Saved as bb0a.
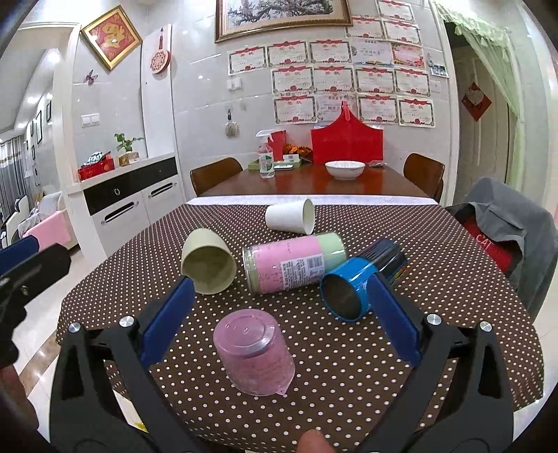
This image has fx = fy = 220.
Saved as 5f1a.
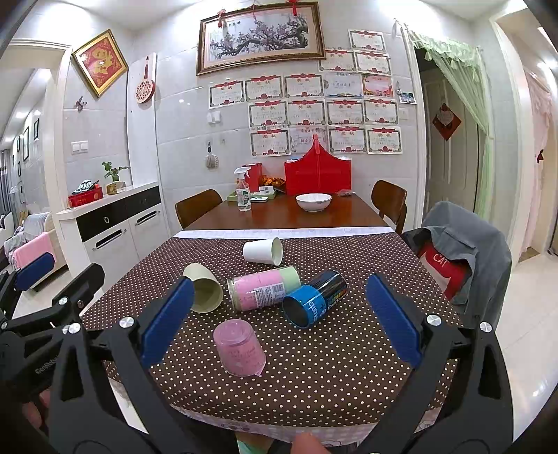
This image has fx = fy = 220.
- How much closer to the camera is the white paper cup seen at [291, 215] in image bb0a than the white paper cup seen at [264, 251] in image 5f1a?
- 11.2 cm
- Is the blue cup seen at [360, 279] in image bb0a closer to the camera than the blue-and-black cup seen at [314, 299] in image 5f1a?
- Yes
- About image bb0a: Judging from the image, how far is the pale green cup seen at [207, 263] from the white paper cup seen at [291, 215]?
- 18.3 cm
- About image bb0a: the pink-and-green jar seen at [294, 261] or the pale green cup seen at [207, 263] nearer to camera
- The pink-and-green jar
